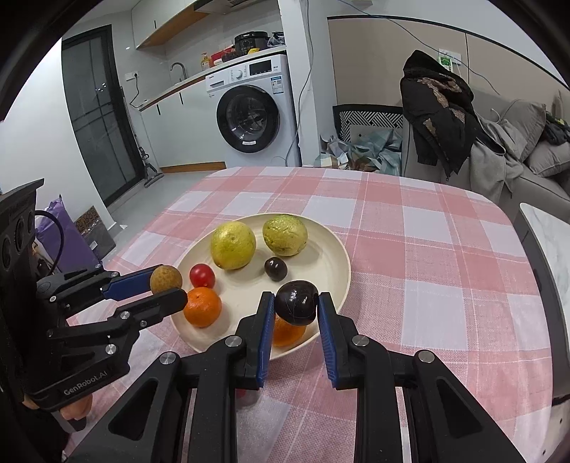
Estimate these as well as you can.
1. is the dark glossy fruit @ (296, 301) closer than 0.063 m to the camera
Nope.
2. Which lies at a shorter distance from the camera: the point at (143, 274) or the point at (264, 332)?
It looks like the point at (264, 332) is nearer.
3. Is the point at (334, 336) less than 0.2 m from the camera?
Yep.
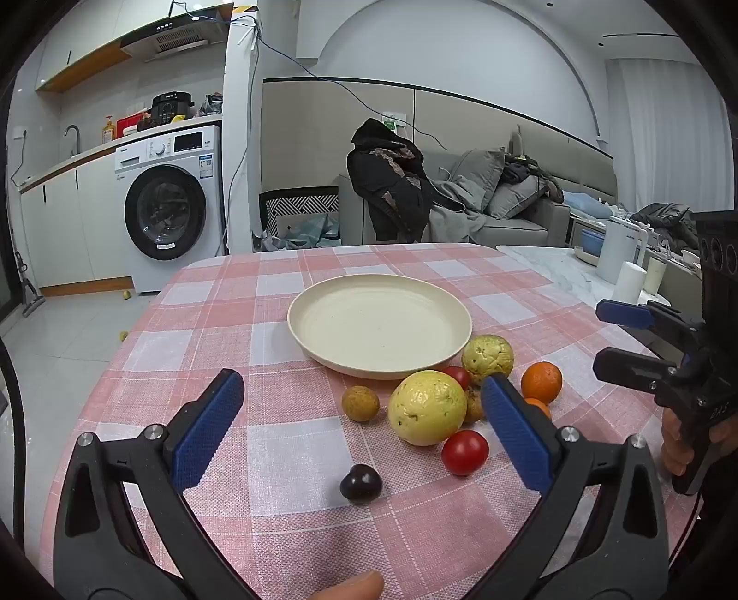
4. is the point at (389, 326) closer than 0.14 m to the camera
Nope.
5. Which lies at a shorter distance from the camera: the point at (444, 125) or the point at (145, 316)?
It looks like the point at (145, 316) is nearer.
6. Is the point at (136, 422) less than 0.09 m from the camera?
Nope.
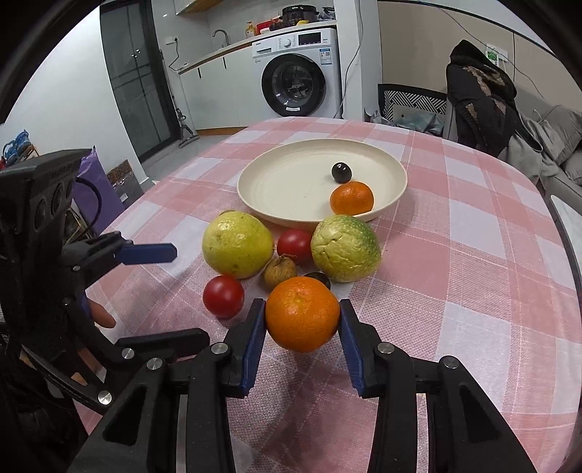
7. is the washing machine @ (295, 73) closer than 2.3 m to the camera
Yep.
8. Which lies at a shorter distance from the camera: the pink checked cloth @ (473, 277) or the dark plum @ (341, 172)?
It looks like the pink checked cloth is nearer.
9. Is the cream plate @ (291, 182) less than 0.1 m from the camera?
Nope.
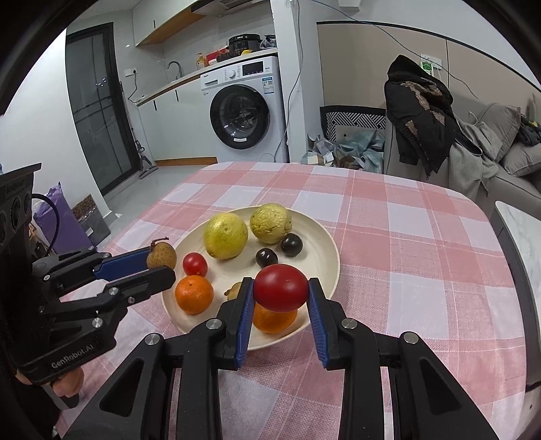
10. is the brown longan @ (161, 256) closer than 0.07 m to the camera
Nope.
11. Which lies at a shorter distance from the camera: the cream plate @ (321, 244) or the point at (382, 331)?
It looks like the point at (382, 331) is nearer.
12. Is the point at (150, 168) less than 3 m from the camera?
Yep.
